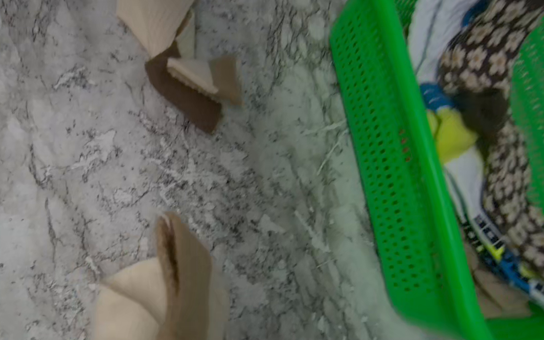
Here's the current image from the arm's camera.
Of the point at (x=535, y=58) and the point at (x=372, y=278), the one with the larger depth is the point at (x=535, y=58).
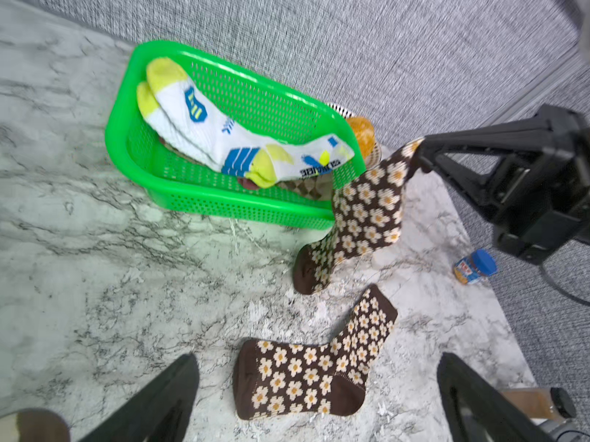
Of the point at (x=51, y=294) and the point at (x=181, y=146), the one with the larger depth is the point at (x=181, y=146).
